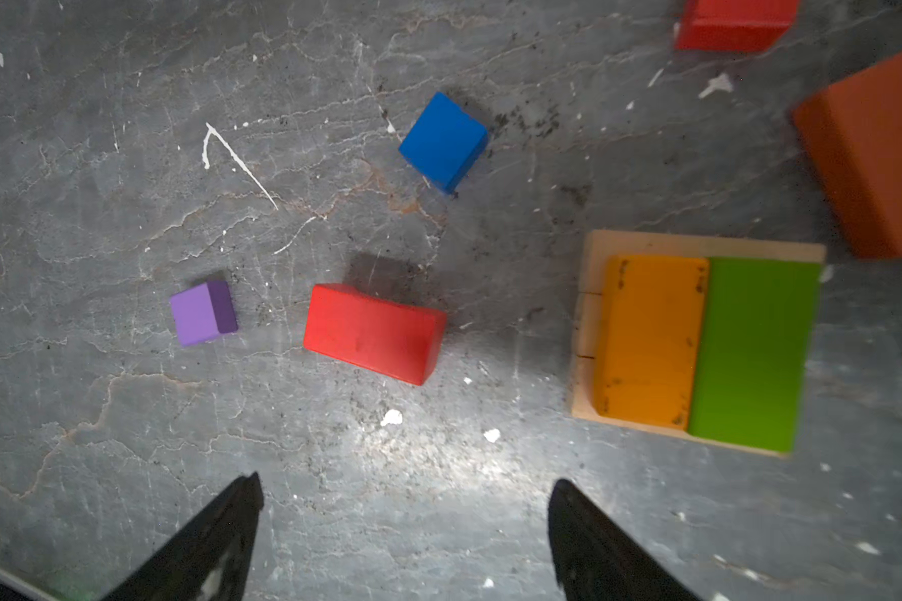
### In the horizontal range covered by the blue cube at (443,140) and the tower, is the tower at the left or right end?
Right

### Starting at the blue cube at (443,140) in the picture, which direction, right or left, leads horizontally to the tower?
Right

### Which half of the picture (right or left) would you mask so that the orange bar at (650,343) stays visible?
Left

### If this photo were flipped upside down, would the tower appear above the blue cube at (443,140)?
Yes

